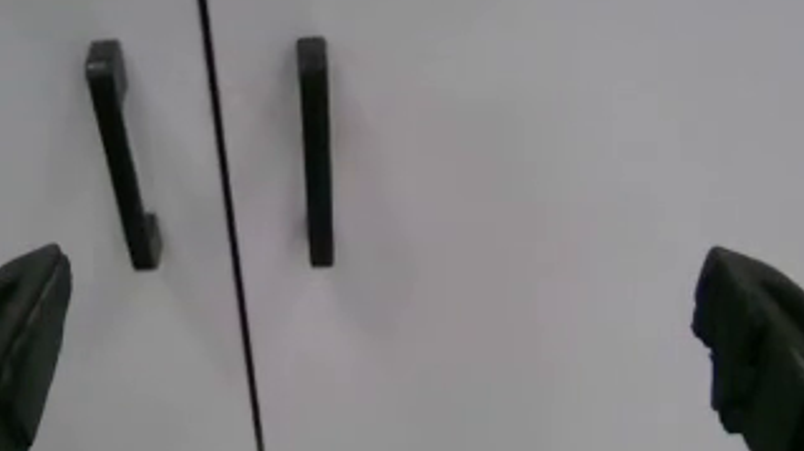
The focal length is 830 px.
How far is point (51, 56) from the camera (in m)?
0.33
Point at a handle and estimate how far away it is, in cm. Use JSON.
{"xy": [102, 69], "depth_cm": 30.8}
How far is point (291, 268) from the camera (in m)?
0.39
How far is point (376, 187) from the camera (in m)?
0.36
